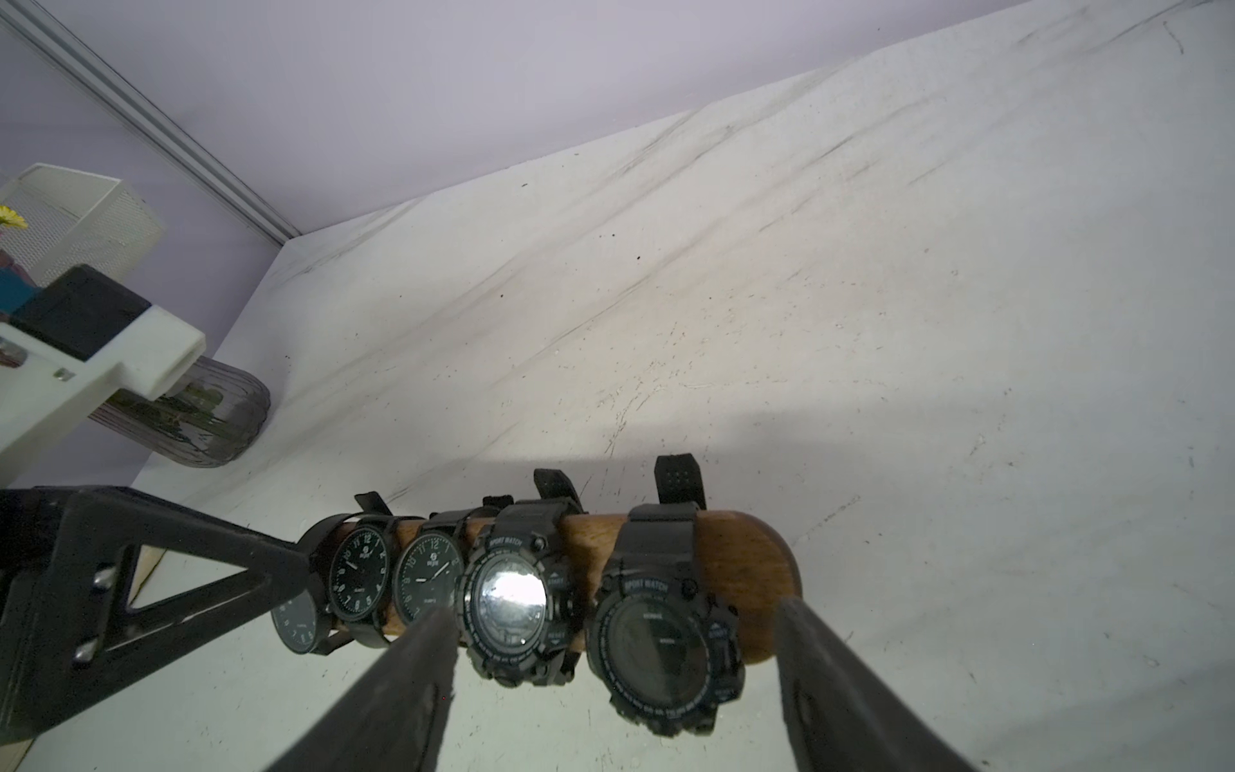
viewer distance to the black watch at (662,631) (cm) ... 14.1
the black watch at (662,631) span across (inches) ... 2.0
